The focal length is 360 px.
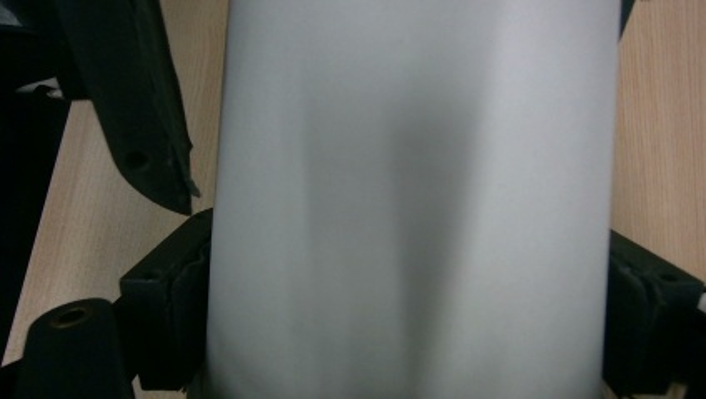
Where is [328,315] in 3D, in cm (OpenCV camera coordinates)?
(-0.4, 1.8, 5.6)

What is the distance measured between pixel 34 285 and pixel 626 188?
0.895ft

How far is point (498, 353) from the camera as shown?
0.180 feet

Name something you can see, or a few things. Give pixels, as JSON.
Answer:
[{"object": "cup", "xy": [408, 167]}]

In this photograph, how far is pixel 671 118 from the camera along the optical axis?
0.204 m

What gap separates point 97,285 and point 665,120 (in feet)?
0.964

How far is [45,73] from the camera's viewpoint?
30.0cm

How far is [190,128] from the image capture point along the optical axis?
0.522 feet

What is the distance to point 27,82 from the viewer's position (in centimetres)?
29.1

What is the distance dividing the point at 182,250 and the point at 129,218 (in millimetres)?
98

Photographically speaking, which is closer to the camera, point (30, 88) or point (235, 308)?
point (235, 308)

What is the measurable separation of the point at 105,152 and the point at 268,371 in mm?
138

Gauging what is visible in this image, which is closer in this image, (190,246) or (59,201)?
(190,246)

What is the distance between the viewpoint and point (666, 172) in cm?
19.6

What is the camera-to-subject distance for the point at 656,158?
197 mm

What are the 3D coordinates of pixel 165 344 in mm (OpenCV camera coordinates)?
(-31, 24, 60)

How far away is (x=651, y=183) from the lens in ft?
0.632
